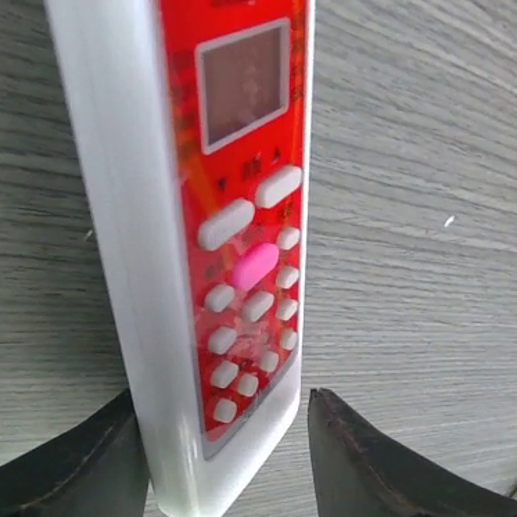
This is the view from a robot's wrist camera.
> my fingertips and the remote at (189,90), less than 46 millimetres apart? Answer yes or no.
no
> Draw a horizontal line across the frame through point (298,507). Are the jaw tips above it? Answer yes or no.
yes
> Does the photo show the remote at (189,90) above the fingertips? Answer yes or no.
yes
